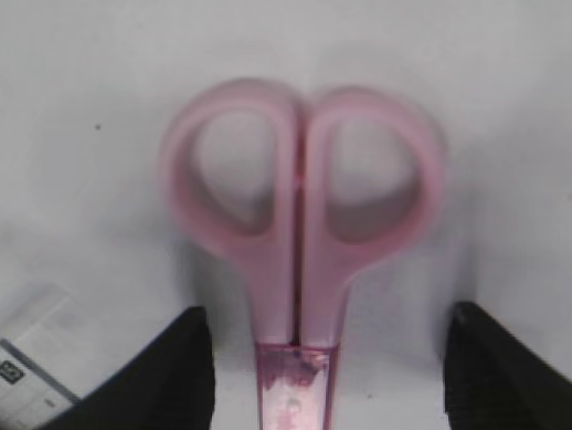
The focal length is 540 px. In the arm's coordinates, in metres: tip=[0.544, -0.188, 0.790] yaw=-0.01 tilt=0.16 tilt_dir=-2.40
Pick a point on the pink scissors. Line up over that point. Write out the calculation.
Pink scissors: pixel (302, 262)
Spot straight below the gripper: (326, 321)
Gap right in the picture ≈ -0.005 m
Gap up in the picture ≈ 0.016 m
Picture right, in the arm's axes = (cos(yaw), sin(yaw)) = (cos(-0.01), sin(-0.01)) = (1.000, -0.010)
Picture up, in the arm's axes = (-sin(yaw), cos(yaw)) = (0.010, 1.000)
Move = gap right × picture right + gap up × picture up = -0.005 × (1.000, -0.010) + 0.016 × (0.010, 1.000) = (-0.005, 0.016) m
New position = tip + move = (0.544, -0.188) + (-0.005, 0.016) = (0.539, -0.172) m
Distance to move = √((-0.005)² + 0.016²) = 0.017 m
Lined up before the move (within 0.02 m)? 0.017 < 0.02, so yes
